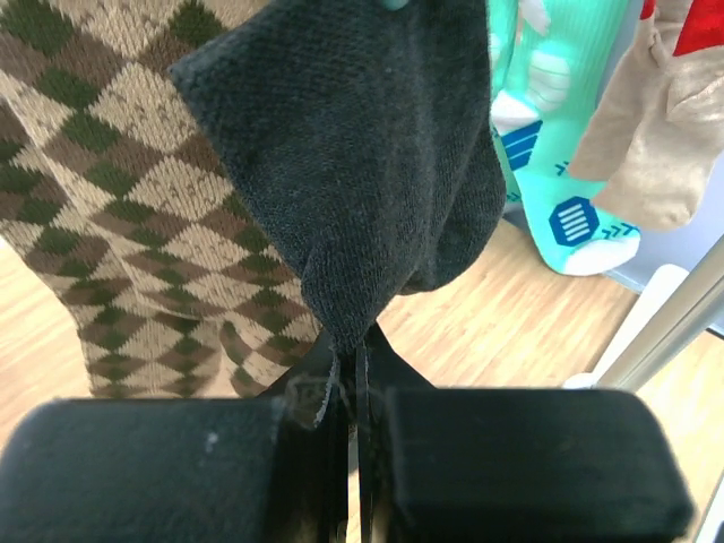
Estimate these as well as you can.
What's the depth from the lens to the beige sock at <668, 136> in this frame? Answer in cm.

29.3

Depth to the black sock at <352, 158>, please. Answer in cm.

10.4

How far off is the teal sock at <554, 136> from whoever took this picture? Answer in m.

0.429

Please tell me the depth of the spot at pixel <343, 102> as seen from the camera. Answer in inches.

3.8

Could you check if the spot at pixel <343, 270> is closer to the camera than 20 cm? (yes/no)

yes

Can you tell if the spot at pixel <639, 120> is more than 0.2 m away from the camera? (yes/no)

yes

